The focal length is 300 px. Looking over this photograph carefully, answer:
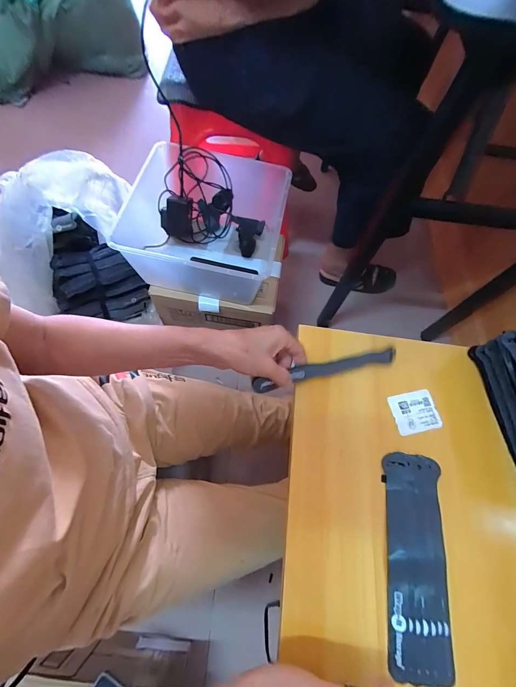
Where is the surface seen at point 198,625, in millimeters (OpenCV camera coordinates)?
(-133, 632, 679)

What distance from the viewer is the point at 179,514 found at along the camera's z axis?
1.453ft

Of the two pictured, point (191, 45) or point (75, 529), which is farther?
point (191, 45)

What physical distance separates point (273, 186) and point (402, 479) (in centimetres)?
63.2

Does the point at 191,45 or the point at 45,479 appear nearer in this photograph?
the point at 45,479

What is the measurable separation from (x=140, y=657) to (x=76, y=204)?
0.959 metres

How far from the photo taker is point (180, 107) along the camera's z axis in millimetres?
689

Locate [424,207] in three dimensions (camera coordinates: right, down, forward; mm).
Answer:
(306, -251, 559)

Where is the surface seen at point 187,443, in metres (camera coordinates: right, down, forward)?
(-0.115, 0.163, 0.492)

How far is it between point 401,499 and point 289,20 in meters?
0.788

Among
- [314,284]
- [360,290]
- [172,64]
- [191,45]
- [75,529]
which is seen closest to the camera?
[75,529]

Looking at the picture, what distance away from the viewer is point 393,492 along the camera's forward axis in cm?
34.5

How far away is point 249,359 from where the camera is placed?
1.033ft

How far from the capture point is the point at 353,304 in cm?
112.3

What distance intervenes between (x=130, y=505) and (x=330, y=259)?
2.889 ft

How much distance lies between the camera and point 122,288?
0.709 m

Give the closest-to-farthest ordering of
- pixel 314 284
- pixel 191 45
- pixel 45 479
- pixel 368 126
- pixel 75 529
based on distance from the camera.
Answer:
pixel 45 479 → pixel 75 529 → pixel 191 45 → pixel 368 126 → pixel 314 284

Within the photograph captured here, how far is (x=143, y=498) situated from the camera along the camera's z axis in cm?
40.5

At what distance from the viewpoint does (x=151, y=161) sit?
683mm

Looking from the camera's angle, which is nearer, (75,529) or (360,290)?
(75,529)

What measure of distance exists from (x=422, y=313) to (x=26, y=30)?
1.960 meters

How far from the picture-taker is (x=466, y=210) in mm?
558

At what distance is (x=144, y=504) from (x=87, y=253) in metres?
0.621
